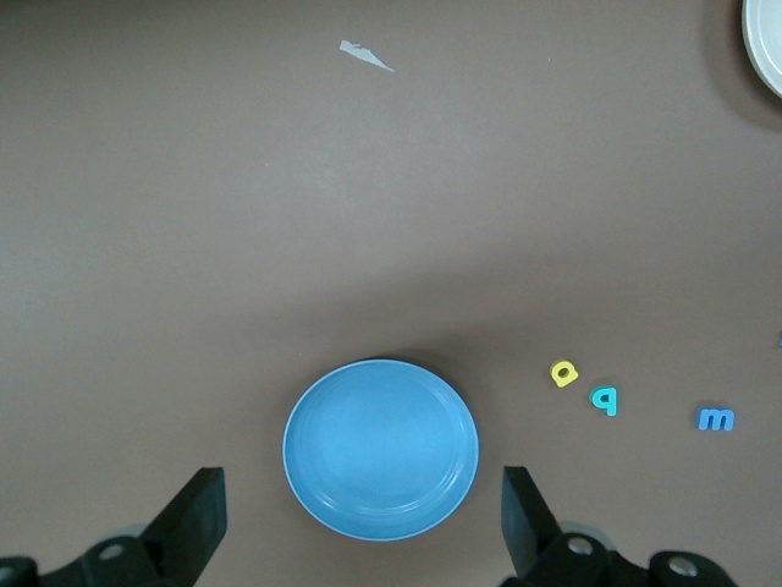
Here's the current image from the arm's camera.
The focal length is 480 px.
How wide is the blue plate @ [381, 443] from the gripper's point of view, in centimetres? approximately 20cm
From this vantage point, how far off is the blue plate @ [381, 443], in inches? approximately 19in
